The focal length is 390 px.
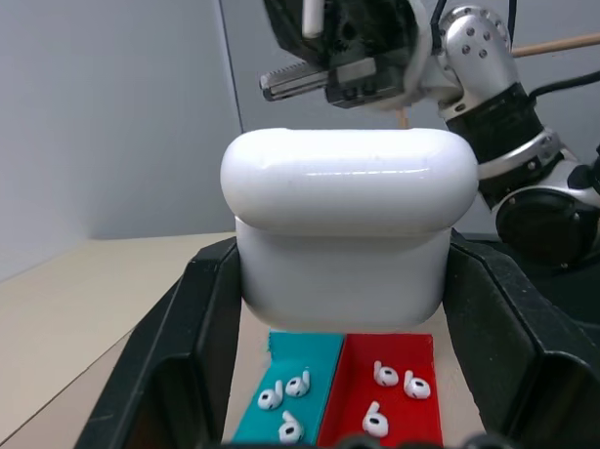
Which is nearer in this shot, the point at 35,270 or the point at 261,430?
the point at 261,430

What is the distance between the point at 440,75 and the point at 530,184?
0.107 m

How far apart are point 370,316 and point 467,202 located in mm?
35

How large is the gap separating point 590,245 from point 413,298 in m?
0.259

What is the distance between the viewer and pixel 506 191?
29.5 cm

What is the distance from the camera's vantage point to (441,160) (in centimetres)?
7.1

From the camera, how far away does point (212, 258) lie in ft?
0.276

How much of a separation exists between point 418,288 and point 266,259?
0.035 metres

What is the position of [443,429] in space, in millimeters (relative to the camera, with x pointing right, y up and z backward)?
(95, -137, -252)

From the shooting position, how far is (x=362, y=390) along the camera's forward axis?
29.5 centimetres

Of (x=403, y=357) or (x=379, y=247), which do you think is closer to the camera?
(x=379, y=247)

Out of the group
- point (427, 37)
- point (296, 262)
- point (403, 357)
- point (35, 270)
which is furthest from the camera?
point (35, 270)

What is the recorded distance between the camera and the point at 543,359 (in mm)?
57

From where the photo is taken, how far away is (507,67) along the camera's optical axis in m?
0.265

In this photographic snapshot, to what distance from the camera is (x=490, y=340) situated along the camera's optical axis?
0.070 m

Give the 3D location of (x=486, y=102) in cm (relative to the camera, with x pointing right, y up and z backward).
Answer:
(13.2, 8.7, -27.1)

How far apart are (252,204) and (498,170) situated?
0.267m

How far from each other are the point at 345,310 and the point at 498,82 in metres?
0.246

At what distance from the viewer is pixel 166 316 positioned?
6.6cm

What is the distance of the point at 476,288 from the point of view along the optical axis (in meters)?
0.076

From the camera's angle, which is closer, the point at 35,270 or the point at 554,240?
the point at 554,240

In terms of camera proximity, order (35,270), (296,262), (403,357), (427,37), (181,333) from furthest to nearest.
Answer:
(35,270)
(403,357)
(427,37)
(296,262)
(181,333)

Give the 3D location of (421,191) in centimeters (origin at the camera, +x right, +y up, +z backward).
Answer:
(2.3, 0.6, -7.1)
